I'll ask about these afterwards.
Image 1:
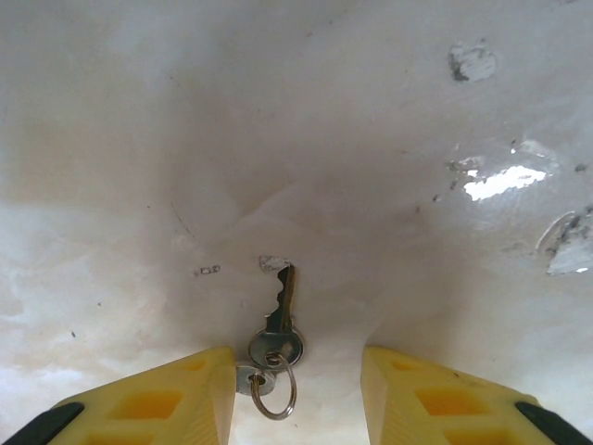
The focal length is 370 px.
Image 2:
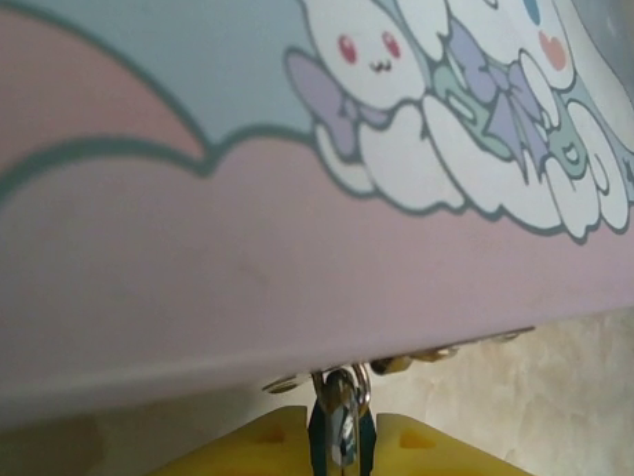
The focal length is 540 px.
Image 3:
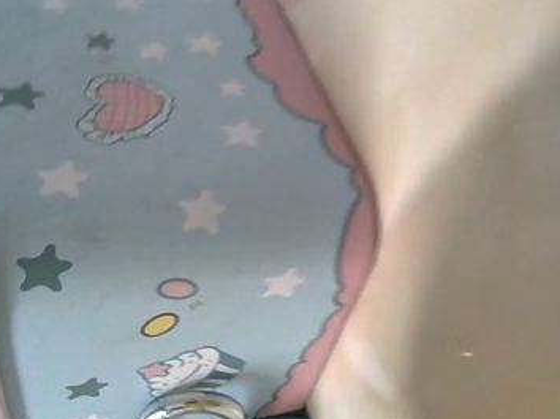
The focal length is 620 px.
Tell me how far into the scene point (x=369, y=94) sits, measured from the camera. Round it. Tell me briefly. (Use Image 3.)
Its depth is about 0.10 m.
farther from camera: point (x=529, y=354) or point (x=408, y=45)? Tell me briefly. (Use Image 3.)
It's point (x=408, y=45).
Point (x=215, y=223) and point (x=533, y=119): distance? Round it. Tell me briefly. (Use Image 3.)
Approximately 0.05 m.
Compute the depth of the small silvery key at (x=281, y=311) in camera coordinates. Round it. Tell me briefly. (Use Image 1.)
That's 0.09 m.
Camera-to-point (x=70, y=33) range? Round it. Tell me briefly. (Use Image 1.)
About 0.07 m from the camera.
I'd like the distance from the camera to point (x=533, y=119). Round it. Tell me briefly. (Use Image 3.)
Roughly 0.07 m.
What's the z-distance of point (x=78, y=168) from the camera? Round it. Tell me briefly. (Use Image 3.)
About 0.09 m from the camera.
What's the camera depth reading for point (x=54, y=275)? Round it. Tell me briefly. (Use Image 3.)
Roughly 0.09 m.
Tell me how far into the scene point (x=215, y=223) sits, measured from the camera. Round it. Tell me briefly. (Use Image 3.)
Maybe 0.09 m.
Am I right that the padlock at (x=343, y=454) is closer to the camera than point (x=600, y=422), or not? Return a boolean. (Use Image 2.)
True
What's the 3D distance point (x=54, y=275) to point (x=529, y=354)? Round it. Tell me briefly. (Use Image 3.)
Estimated: 0.06 m.
